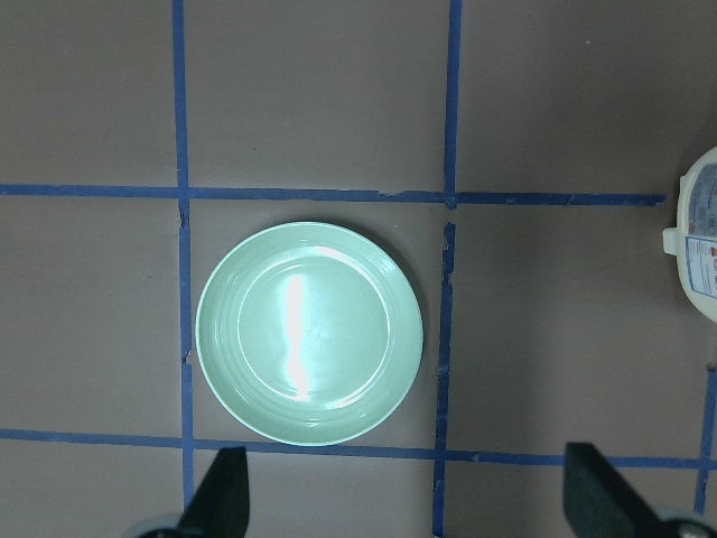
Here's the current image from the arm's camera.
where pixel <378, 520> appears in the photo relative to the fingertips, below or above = below
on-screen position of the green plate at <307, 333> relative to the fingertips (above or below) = above
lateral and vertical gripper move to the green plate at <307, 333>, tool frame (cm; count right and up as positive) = (-7, -4)
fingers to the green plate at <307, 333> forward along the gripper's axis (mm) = 323
